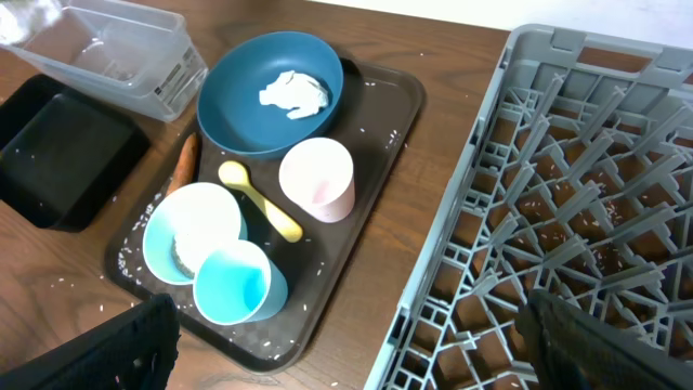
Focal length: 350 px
Prompt: Were the carrot moved across to the gripper's other side, would it appear left of the gripper in the image?
Response: No

Prompt: Compared with panning left, does panning the camera right carry less or more chance of the carrot blocking the middle of the view?
Response: Less

